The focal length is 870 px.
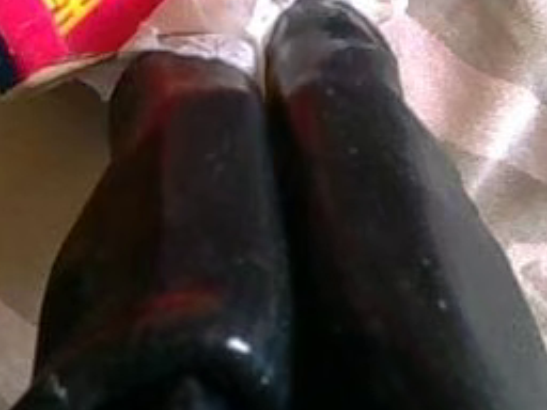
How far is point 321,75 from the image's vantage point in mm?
91

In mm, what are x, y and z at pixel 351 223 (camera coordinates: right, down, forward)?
(5, 1, 62)

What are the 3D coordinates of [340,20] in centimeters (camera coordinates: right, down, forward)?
(0.8, -2.2, 10.2)

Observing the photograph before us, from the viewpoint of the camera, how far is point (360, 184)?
67 millimetres

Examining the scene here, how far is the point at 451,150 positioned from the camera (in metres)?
0.11

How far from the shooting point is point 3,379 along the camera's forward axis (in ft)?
0.42

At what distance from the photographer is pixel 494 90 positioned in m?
0.11

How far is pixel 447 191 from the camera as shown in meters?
0.08

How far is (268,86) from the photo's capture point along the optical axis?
96 mm

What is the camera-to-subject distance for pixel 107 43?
3.55 inches

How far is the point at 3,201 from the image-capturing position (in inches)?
4.36
